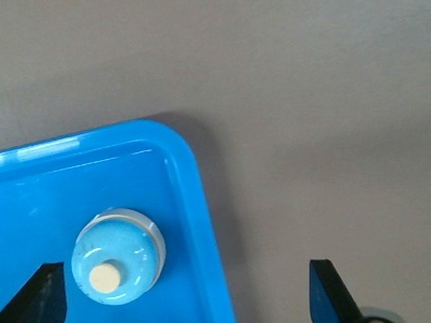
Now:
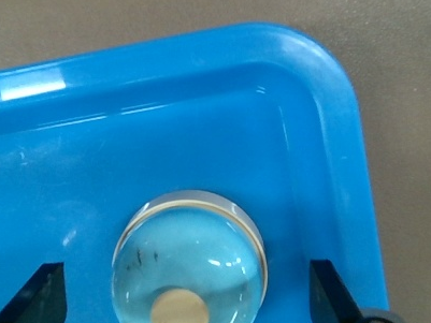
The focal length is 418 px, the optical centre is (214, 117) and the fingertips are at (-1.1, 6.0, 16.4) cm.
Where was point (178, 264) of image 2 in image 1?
[105, 250]
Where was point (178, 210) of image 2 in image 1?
[108, 221]
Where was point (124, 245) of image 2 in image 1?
[78, 241]
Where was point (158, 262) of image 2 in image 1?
[94, 250]
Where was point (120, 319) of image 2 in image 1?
[77, 282]
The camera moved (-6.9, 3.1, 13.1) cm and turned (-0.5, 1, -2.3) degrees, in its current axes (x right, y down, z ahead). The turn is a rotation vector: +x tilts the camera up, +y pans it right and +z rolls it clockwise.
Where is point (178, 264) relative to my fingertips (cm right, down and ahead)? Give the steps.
Match in image 1: (105, 250)
Lens distortion: small
Corrected for the turn = (105, 250) rotated by (0.5, -1, 2.3) degrees = (92, 242)
Disparity in x = 92 - 178 = -86 px
Pixels from centre = 92 - 214 = -122 px
Depth = (focal length * move right - pixels from centre * move ahead) / disparity = (418 * (-6.9) - (-122) * 13.1) / (-86) = (-2884.2 - (-1598.2)) / (-86) = -1286 / (-86) = 15.0 cm
Right of the camera = (x - centre x) * depth / focal length = (178 - 214) * 15.0 / 418 = -1.3 cm
Down from the camera = (y - centre y) * depth / focal length = (264 - 117) * 15.0 / 418 = 5.3 cm
Offset = (right, down, depth) - fingertips = (-1.3, 5.3, 15.0) - (-1.1, 6.0, 16.4) = (-0.2, -0.7, -1.4) cm
Between the fingers? yes
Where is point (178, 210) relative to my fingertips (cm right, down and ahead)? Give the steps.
Match in image 1: (108, 221)
Lens distortion: small
Corrected for the turn = (108, 221) rotated by (0.5, -1, 2.3) degrees = (96, 213)
Disparity in x = 96 - 178 = -82 px
Pixels from centre = 96 - 214 = -118 px
Depth = (focal length * move right - pixels from centre * move ahead) / disparity = (418 * (-6.9) - (-118) * 13.1) / (-82) = (-2884.2 - (-1545.8)) / (-82) = -1338.4 / (-82) = 16.3 cm
Right of the camera = (x - centre x) * depth / focal length = (178 - 214) * 16.3 / 418 = -1.4 cm
Down from the camera = (y - centre y) * depth / focal length = (210 - 117) * 16.3 / 418 = 3.6 cm
Offset = (right, down, depth) - fingertips = (-1.4, 3.6, 16.3) - (-1.1, 6.0, 16.4) = (-0.3, -2.4, -0.1) cm
Between the fingers? no
